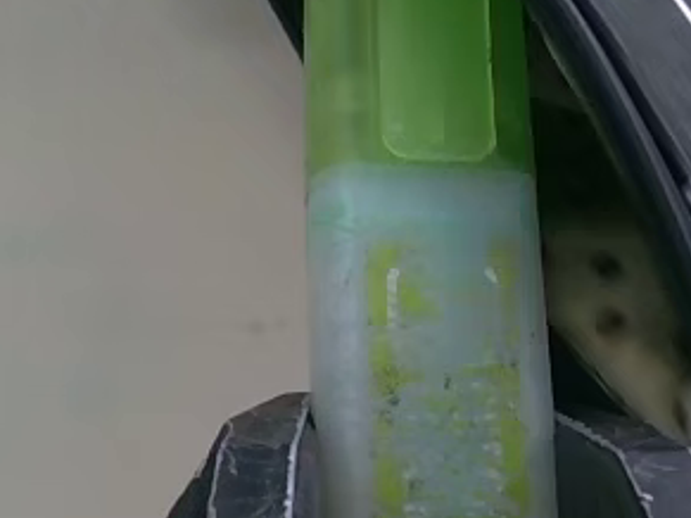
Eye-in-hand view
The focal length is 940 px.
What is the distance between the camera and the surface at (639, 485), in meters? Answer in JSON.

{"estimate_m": 0.076}

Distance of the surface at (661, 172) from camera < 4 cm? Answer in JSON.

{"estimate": false}

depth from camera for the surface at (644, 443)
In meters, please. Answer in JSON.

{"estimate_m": 0.083}

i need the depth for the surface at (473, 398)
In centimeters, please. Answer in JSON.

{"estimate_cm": 9.1}

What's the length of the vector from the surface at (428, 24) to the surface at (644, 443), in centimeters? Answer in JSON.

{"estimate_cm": 4.8}

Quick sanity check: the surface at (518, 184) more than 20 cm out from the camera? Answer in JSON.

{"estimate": false}

